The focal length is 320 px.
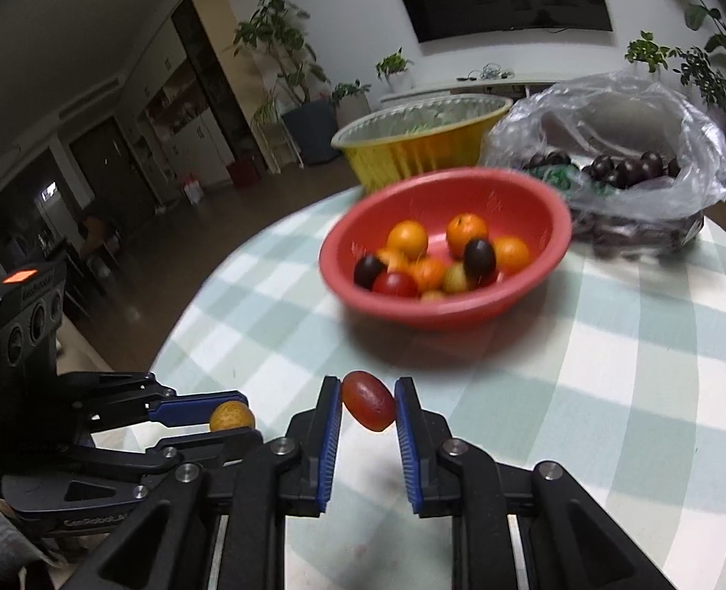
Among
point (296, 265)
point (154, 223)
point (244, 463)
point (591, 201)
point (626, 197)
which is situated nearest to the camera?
point (244, 463)

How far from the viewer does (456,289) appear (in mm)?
213

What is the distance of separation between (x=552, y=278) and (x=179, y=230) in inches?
136.15

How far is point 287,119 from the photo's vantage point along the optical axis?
2333 mm

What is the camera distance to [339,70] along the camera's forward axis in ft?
6.98

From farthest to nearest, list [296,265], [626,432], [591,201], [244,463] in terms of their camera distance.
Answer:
[296,265] → [591,201] → [626,432] → [244,463]

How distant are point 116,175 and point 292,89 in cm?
374.3

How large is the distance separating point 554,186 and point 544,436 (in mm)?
203

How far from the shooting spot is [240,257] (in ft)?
1.49

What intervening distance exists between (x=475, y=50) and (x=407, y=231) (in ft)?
7.22

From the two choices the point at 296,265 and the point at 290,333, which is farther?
the point at 296,265

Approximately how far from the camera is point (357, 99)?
2.02m

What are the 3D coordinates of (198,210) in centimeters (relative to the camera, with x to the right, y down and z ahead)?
(-186.2, -96.9, 318.8)

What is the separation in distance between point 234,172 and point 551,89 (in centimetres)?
327.0

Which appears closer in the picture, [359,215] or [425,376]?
[425,376]

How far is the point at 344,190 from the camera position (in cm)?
190.6

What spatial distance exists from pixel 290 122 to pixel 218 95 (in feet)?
3.73

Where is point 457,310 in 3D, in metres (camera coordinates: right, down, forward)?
(0.049, 0.008, 0.162)

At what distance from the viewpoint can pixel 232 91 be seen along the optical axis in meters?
2.50

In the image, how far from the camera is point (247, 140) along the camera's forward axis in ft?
9.49

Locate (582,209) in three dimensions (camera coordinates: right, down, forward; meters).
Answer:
(0.180, -0.072, 0.211)

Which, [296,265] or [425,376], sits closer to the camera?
[425,376]

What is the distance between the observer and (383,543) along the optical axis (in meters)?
0.13
